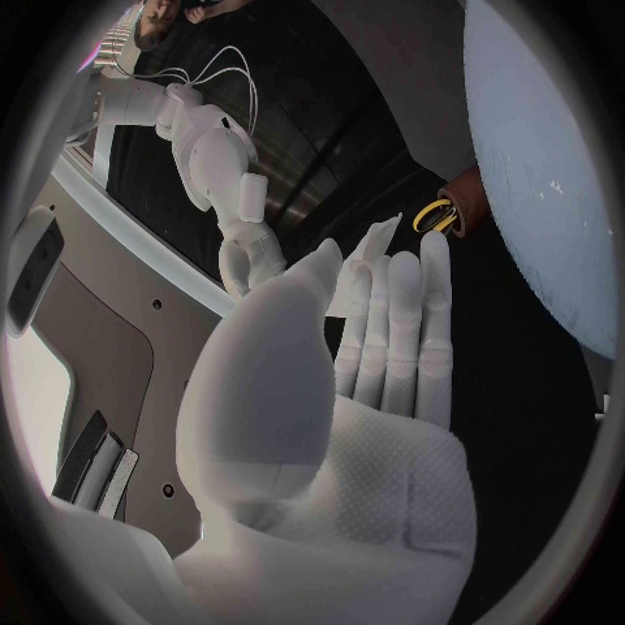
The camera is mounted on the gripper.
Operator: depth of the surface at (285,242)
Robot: About 129.9 centimetres.
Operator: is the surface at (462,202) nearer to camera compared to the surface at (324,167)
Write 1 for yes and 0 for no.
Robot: 1
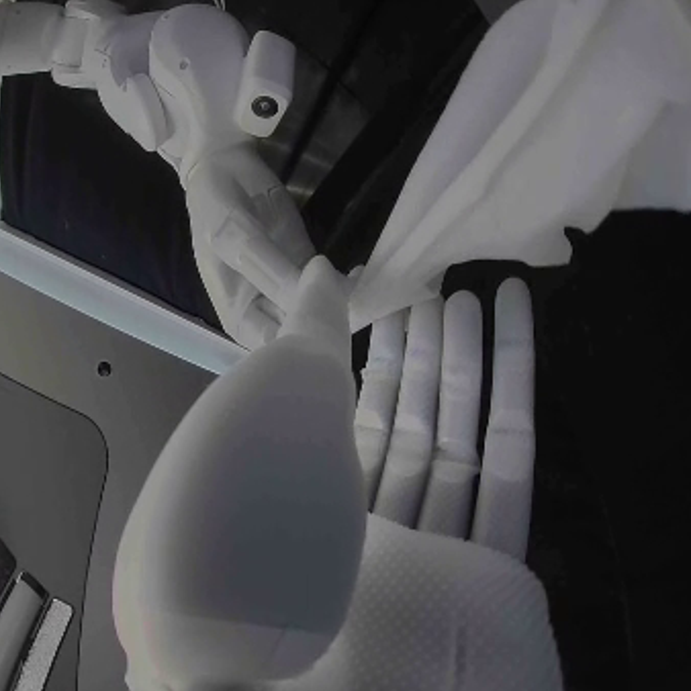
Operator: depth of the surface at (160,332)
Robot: About 131.7 centimetres.
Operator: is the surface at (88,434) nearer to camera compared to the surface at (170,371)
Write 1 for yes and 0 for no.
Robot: 1
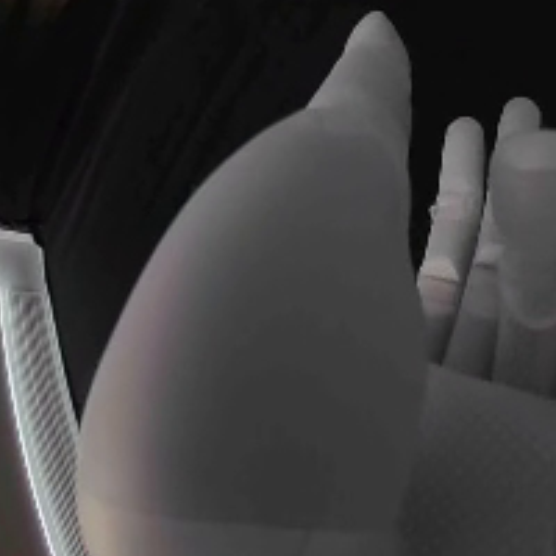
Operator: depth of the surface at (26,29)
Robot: About 101.4 centimetres.
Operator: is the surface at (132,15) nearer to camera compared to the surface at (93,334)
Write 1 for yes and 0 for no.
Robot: 1
